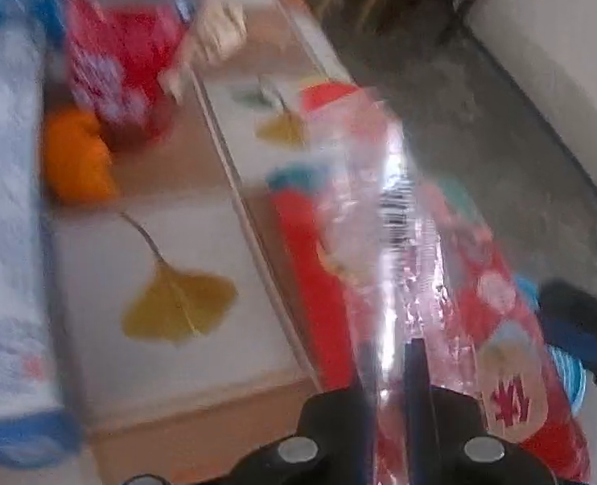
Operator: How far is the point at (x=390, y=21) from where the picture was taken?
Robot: roughly 148.7 cm
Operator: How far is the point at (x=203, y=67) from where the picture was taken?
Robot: roughly 31.3 cm
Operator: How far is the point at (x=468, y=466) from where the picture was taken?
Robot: roughly 6.9 cm
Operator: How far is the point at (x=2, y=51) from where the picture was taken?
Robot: roughly 19.9 cm
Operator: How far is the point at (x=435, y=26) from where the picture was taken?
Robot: roughly 169.7 cm
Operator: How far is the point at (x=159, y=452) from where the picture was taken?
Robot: roughly 16.5 cm
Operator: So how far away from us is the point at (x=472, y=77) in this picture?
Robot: roughly 153.1 cm
